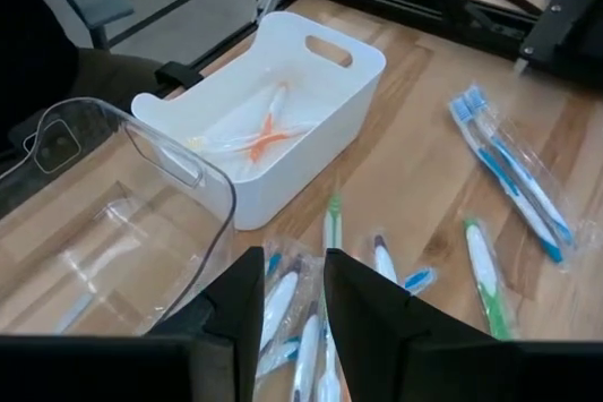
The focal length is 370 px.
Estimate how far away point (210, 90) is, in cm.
36.4
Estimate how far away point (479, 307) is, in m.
0.270
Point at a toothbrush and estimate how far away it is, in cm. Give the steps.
Position in the image: (462, 117)
Opposite edges: (451, 100), (558, 262)
Size in pixels = sqrt((558 - 451)**2 + (262 - 100)**2) = 194 px
Actual size ~ 18.3 cm
Distance = focal length * actual size / size in pixels = 370 * 18.3 / 194 = 34.9 cm
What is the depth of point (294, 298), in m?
0.265
